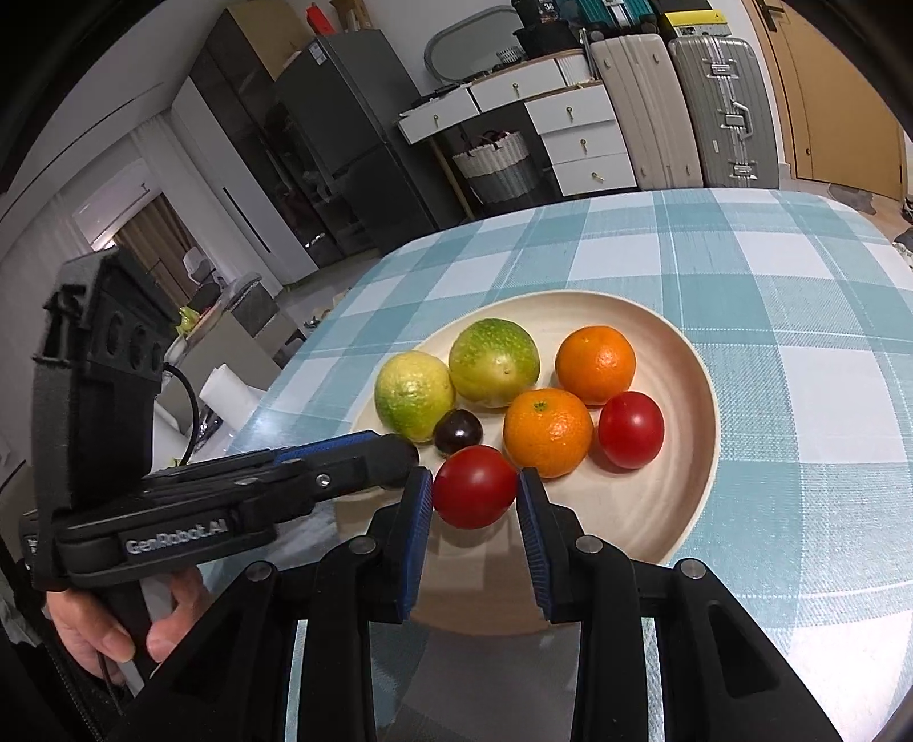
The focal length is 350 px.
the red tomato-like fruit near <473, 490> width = 1.2 inches
